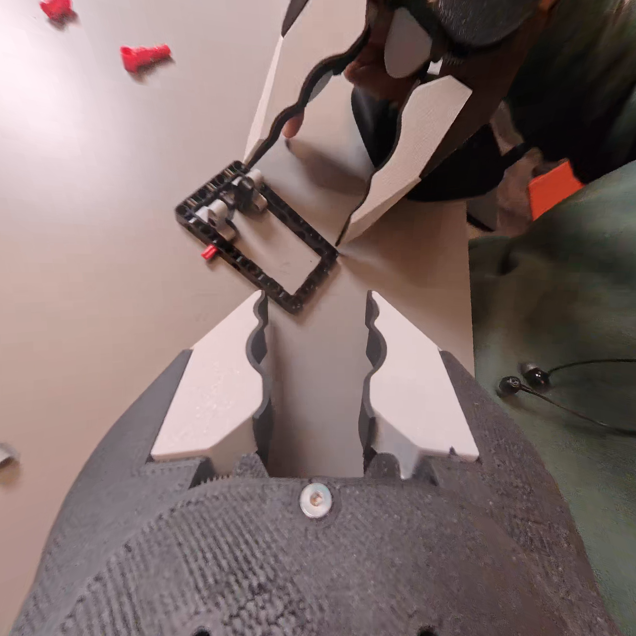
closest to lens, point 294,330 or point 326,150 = point 294,330
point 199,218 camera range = 15.2 cm
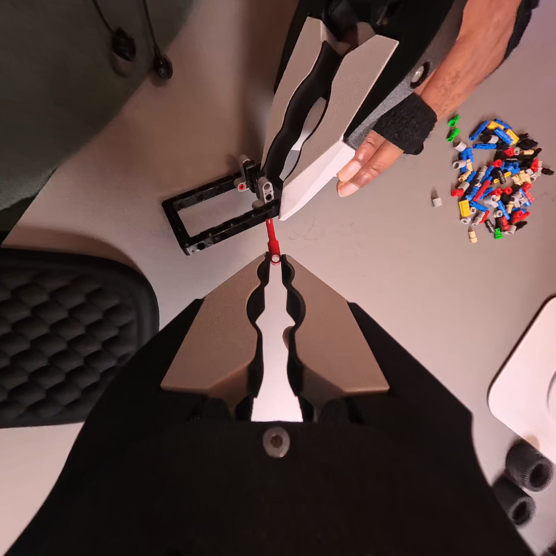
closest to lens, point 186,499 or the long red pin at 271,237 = point 186,499
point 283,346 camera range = 22.0 cm
